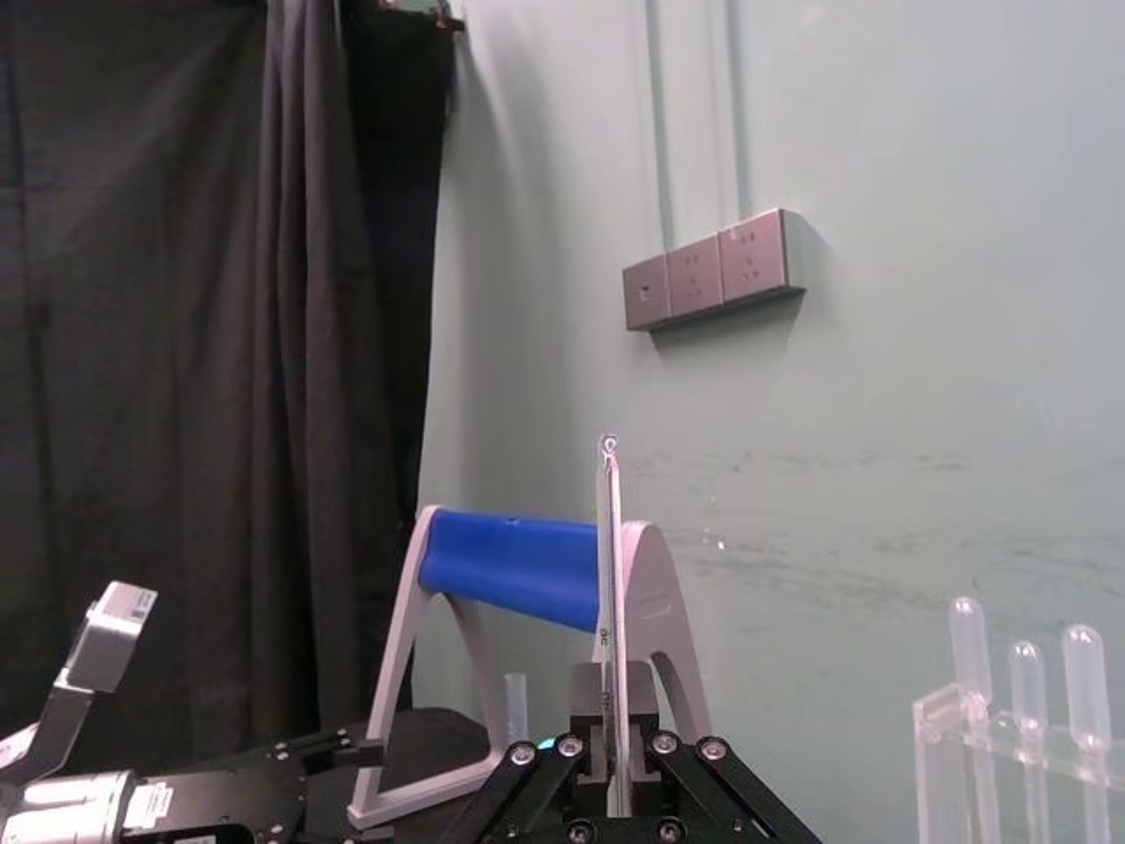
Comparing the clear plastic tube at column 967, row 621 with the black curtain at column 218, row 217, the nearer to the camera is the clear plastic tube.
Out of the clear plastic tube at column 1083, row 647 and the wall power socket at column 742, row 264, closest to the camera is the clear plastic tube.
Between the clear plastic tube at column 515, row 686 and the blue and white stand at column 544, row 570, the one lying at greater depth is the clear plastic tube.
